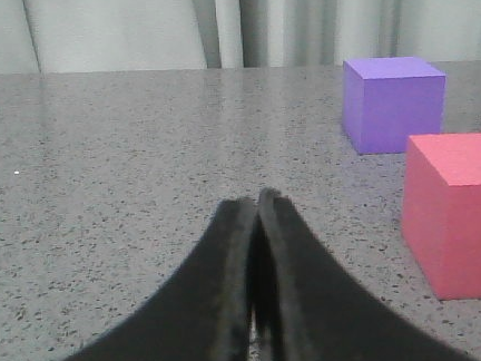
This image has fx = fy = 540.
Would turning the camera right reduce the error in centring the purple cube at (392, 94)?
yes
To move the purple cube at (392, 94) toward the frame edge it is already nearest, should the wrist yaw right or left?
left
